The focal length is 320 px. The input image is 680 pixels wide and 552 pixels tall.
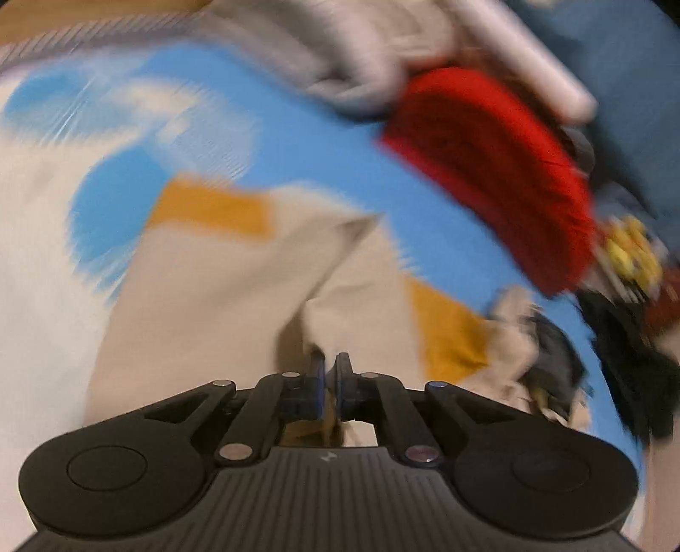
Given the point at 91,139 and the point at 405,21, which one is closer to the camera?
the point at 91,139

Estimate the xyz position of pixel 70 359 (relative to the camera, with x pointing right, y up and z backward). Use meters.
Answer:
(-0.185, -0.053, -0.161)

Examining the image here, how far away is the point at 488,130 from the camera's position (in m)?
0.481

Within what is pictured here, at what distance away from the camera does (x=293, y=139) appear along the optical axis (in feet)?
1.473

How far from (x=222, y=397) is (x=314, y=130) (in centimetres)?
50.7

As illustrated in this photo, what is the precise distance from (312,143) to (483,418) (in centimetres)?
47.9

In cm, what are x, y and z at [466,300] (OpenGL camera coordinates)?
(20.1, -2.4, -44.0)

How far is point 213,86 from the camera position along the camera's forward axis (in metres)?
0.434

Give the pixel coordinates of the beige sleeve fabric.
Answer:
(238, 289)

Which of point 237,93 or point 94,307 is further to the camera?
point 237,93

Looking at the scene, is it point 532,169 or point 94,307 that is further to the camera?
point 532,169

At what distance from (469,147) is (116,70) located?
2.190ft

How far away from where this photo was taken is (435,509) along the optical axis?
4.2cm

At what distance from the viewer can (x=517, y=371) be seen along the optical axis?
1.058 ft

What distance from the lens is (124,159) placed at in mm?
273

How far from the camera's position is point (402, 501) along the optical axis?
0.149 feet

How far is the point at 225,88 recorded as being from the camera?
44.7 cm

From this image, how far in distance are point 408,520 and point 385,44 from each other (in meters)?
0.702
